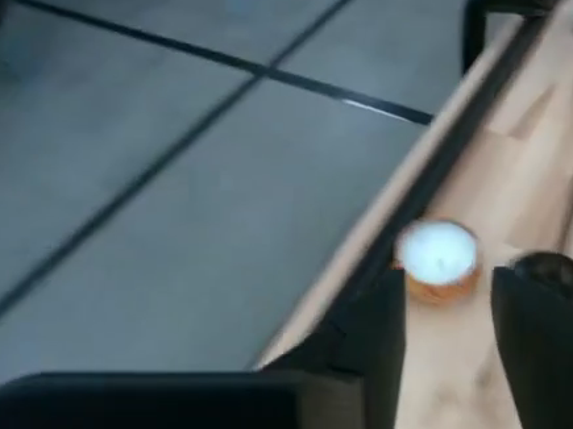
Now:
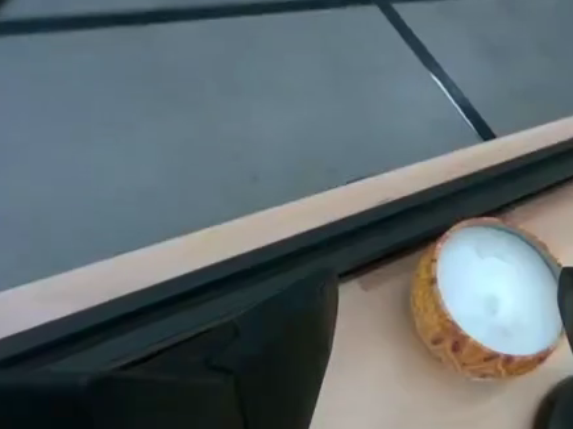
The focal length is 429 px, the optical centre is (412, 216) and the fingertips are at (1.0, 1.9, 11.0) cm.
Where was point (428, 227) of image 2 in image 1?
[389, 244]
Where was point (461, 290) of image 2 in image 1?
[422, 266]
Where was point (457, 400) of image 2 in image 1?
[456, 316]
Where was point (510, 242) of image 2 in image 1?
[433, 225]
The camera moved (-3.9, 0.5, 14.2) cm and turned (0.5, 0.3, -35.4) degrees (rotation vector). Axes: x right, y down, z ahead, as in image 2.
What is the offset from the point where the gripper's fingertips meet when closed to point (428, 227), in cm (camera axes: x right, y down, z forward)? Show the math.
Match in image 1: (389, 244)
Lens distortion: small
Without the rotation = (389, 244) rotated by (-0.5, -0.3, 35.4) degrees = (374, 228)
Parallax in x = 374 - 428 = -54 px
Pixels from centre = 374 - 412 = -38 px
Depth = (focal length * move right - pixels from centre * move ahead) / parallax = (429 * (-3.9) - (-38) * 14.2) / (-54) = (-1673.1 - (-539.6)) / (-54) = -1133.5 / (-54) = 21.0 cm
Right of the camera = (x - centre x) * depth / focal length = (428 - 412) * 21.0 / 429 = 0.8 cm
Down from the camera = (y - centre y) * depth / focal length = (227 - 216) * 21.0 / 429 = 0.5 cm
From the fingertips = (right, down, depth) - fingertips = (0.8, 0.5, 21.0) - (1.0, 1.9, 11.0) = (-0.2, -1.4, 10.0) cm
Between the fingers? no
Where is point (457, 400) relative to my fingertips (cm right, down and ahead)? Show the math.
Match in image 1: (456, 316)
Lens distortion: small
Without the rotation = (456, 316) rotated by (-0.5, -0.3, 35.4) degrees = (387, 326)
Parallax in y = 326 - 400 = -74 px
Pixels from centre = 326 - 216 = 110 px
Depth = (focal length * move down - pixels from centre * move ahead) / parallax = (429 * 0.5 - 110 * 14.2) / (-74) = (214.5 - 1562) / (-74) = -1347.5 / (-74) = 18.2 cm
Right of the camera = (x - centre x) * depth / focal length = (457 - 412) * 18.2 / 429 = 1.9 cm
Down from the camera = (y - centre y) * depth / focal length = (400 - 216) * 18.2 / 429 = 7.8 cm
From the fingertips = (right, down, depth) - fingertips = (1.9, 7.8, 18.2) - (1.0, 1.9, 11.0) = (0.9, 5.9, 7.2) cm
Between the fingers? no
